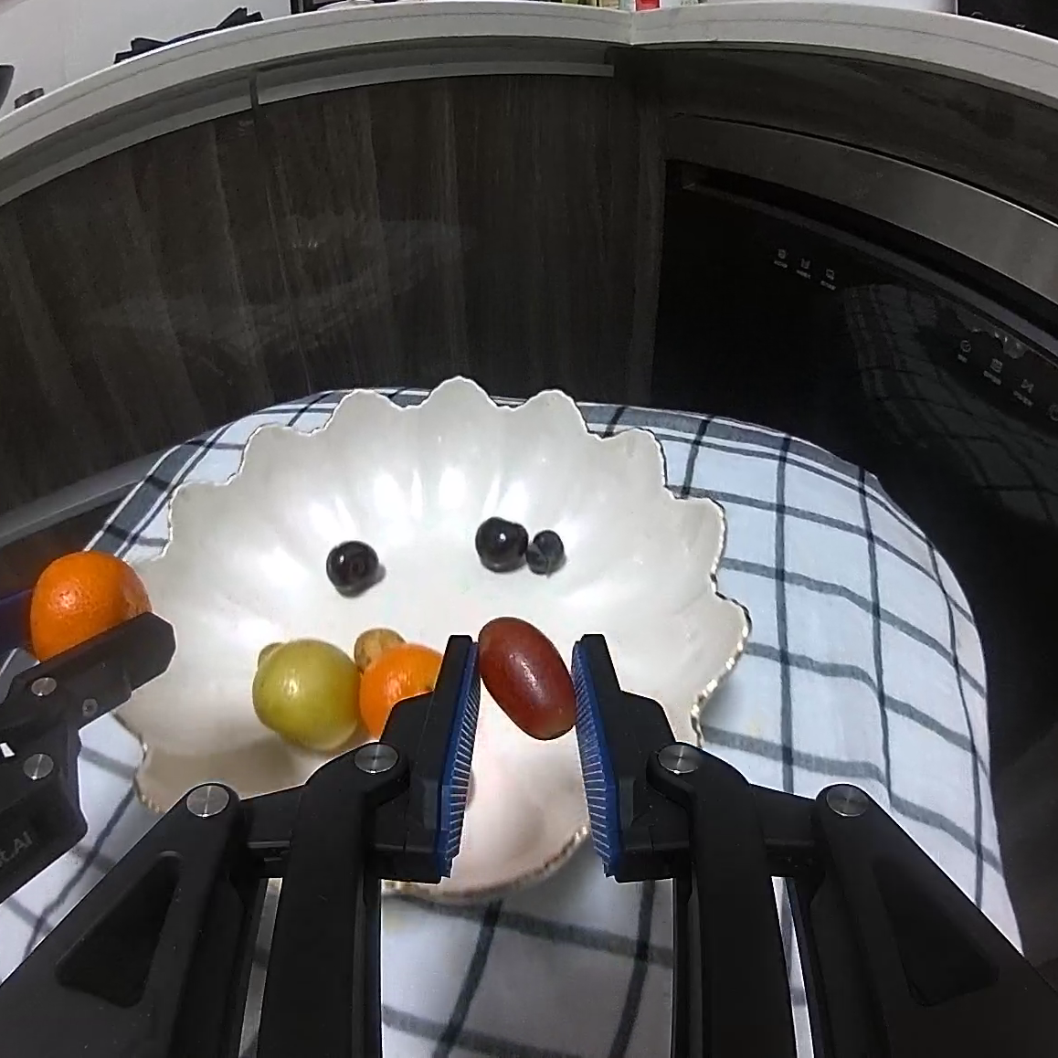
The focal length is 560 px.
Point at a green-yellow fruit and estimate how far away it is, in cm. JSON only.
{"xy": [305, 689], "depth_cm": 20.3}
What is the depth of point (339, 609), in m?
0.288
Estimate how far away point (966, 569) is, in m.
0.348
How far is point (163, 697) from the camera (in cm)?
20.2
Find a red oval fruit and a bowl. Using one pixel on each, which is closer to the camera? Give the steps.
Red oval fruit: pixel (523, 671), depth ≈ 11.4 cm
Bowl: pixel (396, 478), depth ≈ 33.6 cm
Comparison: 11.4 < 33.6
Closer to the camera: red oval fruit
